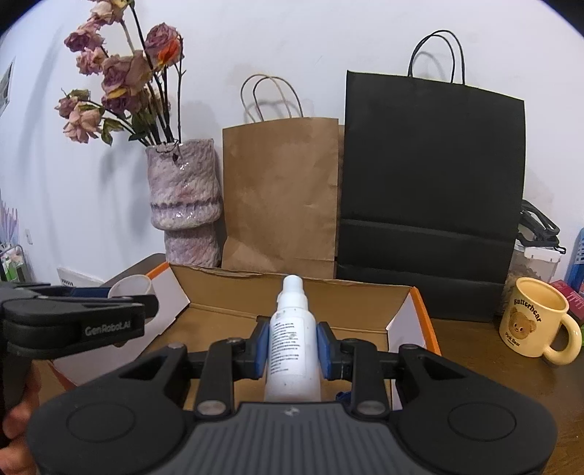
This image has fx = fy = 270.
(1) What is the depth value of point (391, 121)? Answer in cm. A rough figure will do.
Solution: 29
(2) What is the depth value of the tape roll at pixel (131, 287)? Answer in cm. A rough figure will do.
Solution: 22
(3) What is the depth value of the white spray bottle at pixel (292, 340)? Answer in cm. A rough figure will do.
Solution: 11
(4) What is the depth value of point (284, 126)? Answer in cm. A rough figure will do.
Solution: 37
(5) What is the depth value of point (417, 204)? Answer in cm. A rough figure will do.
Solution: 31
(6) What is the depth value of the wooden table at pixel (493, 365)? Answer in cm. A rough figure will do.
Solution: 25
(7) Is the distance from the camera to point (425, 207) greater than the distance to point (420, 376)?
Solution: yes
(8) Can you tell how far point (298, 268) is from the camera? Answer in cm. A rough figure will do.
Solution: 42
